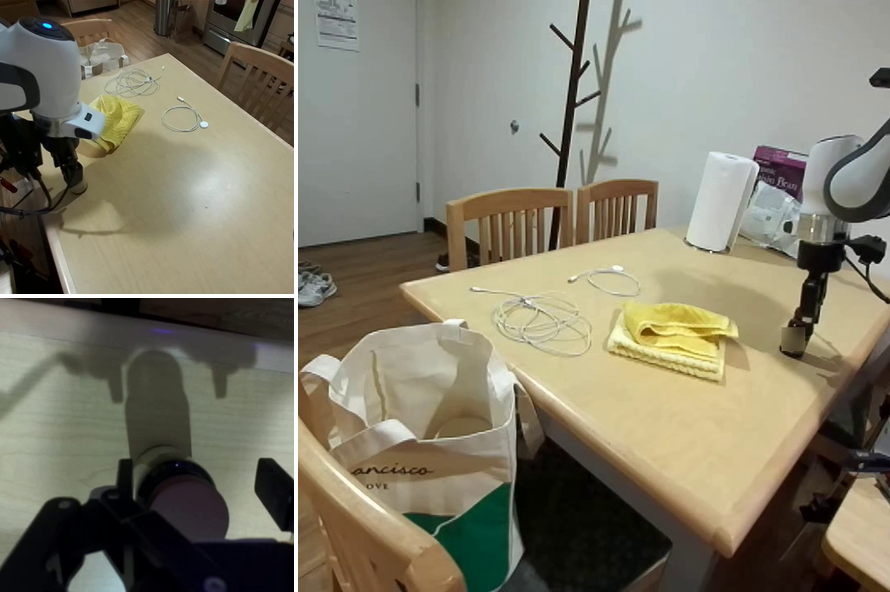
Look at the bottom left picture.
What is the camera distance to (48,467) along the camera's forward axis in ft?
0.734

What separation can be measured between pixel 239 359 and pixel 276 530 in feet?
0.458

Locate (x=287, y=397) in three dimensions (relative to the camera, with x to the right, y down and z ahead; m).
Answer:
(0.107, -0.036, 0.232)

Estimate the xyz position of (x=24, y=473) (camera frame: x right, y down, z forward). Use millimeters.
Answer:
(-92, 21, 223)

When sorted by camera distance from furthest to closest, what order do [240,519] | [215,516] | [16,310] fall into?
[240,519] > [16,310] > [215,516]

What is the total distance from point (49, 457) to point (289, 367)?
0.193 metres

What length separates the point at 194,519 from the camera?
5.12 inches

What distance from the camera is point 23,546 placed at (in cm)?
9.1

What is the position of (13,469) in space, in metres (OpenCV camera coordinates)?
(-0.100, 0.018, 0.222)

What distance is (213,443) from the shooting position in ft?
0.760

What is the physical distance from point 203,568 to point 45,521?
56mm

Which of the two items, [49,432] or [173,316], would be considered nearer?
[49,432]

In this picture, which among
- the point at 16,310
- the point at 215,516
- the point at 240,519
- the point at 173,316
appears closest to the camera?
the point at 215,516

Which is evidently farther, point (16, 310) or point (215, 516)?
point (16, 310)

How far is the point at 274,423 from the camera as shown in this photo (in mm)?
234

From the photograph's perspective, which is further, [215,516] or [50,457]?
[50,457]

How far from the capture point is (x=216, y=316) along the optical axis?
95.4 centimetres

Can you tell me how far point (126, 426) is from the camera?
22.5 centimetres

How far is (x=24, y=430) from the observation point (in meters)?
0.219

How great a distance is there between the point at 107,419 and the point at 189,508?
115 mm

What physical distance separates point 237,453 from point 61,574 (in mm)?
173

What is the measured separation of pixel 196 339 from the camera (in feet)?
0.723

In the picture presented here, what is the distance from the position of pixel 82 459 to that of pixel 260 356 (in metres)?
0.155
